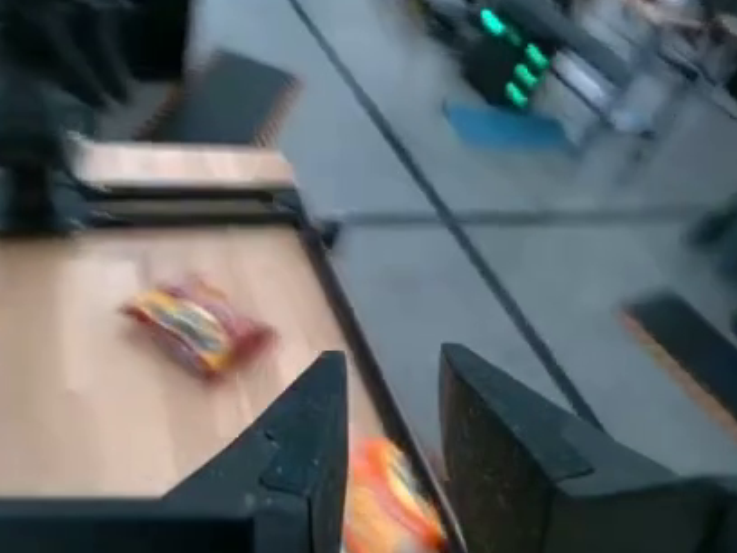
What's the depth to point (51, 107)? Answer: 24.6 in
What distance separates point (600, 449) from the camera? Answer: 2.8 in
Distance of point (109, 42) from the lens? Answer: 18.7 in
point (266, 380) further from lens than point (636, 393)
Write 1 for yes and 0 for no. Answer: 0
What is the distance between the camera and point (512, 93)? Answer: 138.4 in
